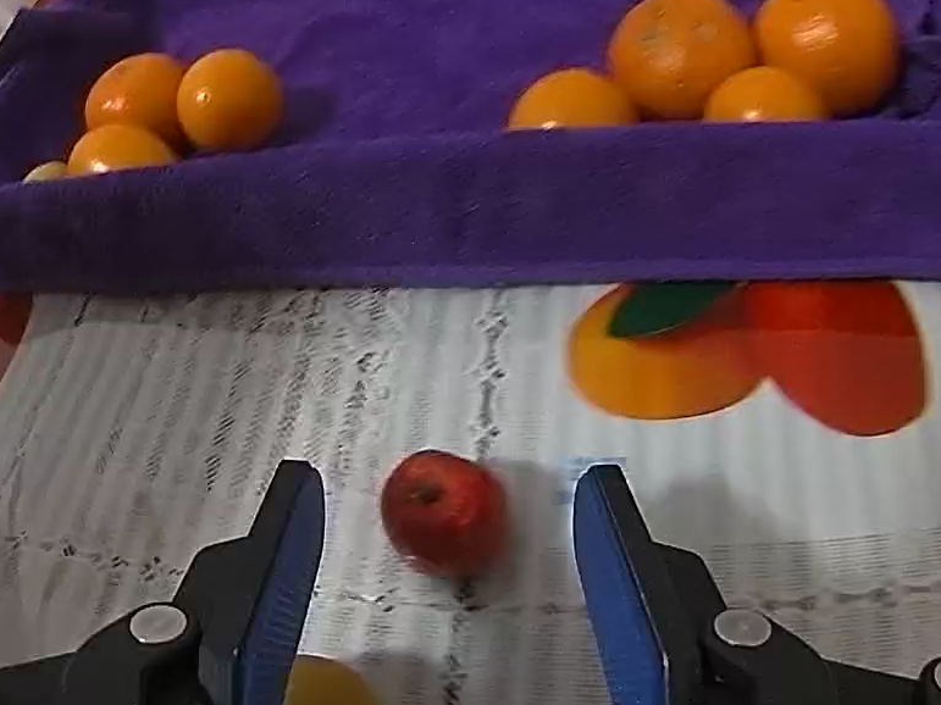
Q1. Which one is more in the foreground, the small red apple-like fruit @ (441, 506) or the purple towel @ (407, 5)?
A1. Of the purple towel @ (407, 5) and the small red apple-like fruit @ (441, 506), the one nearer the lens is the small red apple-like fruit.

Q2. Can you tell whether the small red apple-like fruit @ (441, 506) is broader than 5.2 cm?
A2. no

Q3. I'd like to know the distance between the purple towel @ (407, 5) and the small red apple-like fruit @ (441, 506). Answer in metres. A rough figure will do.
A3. The vector from the purple towel @ (407, 5) to the small red apple-like fruit @ (441, 506) has a length of 0.22 m.

